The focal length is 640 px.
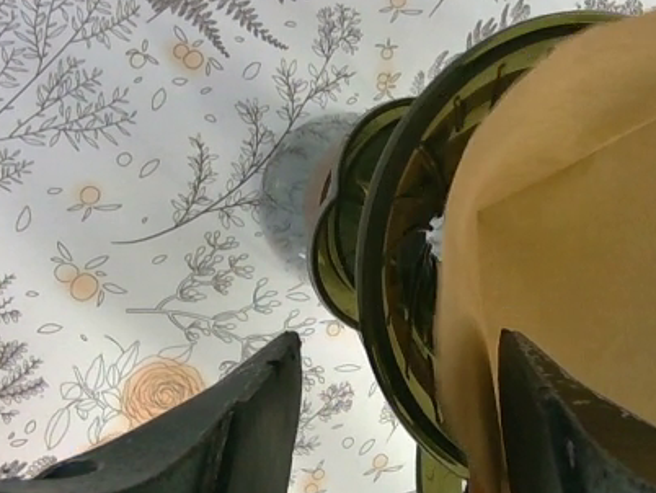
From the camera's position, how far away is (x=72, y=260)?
30.8cm

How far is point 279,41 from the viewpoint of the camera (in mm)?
316

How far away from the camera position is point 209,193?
12.48 inches

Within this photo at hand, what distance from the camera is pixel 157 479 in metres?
0.070

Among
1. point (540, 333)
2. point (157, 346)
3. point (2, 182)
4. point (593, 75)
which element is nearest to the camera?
point (593, 75)

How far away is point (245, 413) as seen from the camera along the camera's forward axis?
100 millimetres

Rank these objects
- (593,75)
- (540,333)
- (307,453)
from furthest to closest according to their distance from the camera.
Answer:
(307,453) → (540,333) → (593,75)

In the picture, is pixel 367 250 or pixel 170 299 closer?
pixel 367 250

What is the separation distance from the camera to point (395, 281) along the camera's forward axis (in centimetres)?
12.5

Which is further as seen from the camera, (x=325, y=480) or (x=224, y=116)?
(x=325, y=480)

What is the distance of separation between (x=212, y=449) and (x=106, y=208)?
243mm

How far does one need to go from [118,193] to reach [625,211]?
9.33 inches

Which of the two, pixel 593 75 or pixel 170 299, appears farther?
pixel 170 299

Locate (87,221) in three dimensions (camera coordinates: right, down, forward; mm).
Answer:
(-109, -11, 307)

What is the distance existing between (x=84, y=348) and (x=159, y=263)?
0.052 meters

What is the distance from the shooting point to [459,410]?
0.382 ft

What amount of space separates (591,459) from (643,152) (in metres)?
0.087

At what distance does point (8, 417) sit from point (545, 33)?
29.1cm

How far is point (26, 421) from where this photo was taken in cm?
31.1

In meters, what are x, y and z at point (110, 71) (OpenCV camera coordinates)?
(-0.097, -0.079, 0.302)

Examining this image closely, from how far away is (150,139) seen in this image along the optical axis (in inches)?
12.16

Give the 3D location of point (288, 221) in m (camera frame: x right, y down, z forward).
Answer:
(-0.019, -0.013, 0.326)

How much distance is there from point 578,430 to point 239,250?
25.2cm
